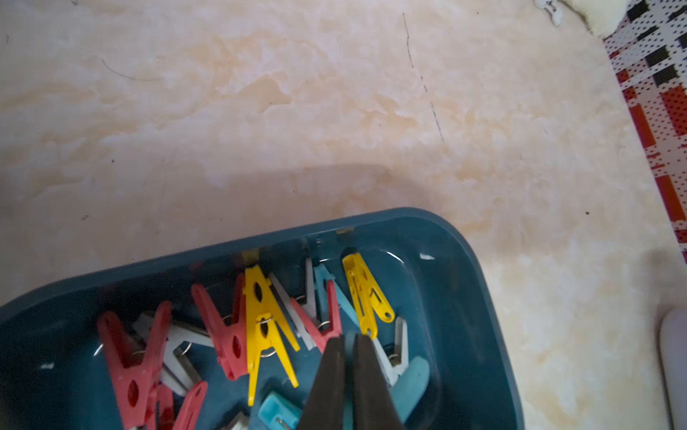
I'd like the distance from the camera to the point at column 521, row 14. 13.1in
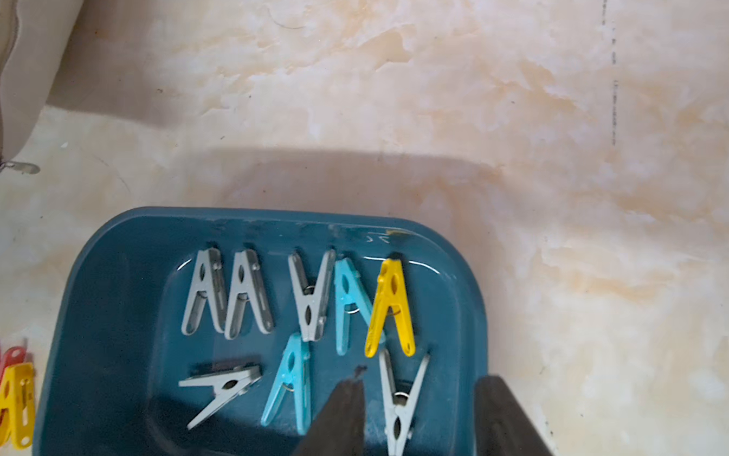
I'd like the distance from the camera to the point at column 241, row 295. 10.7in
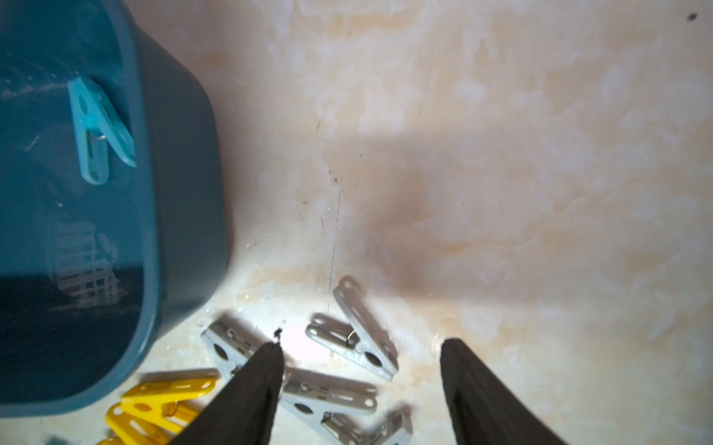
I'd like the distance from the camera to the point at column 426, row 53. 5.8in
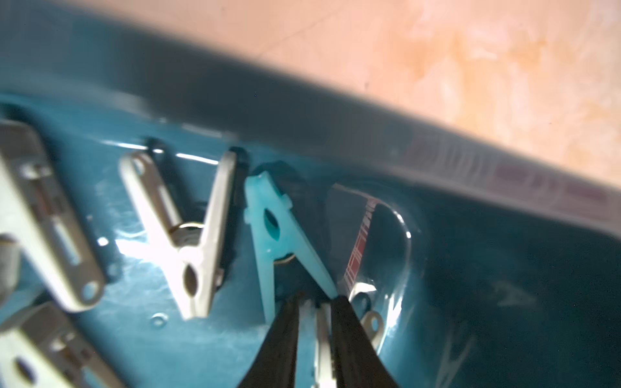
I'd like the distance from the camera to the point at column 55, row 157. 2.6in
